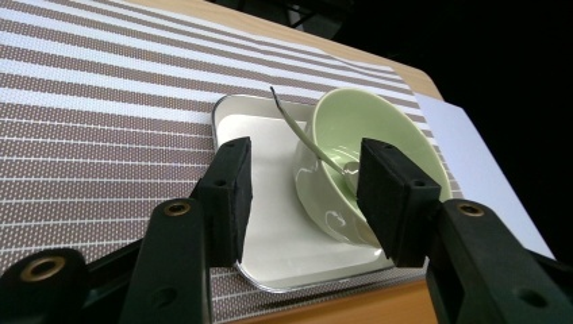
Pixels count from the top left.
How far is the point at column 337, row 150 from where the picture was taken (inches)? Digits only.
10.1
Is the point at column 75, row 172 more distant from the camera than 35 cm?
no
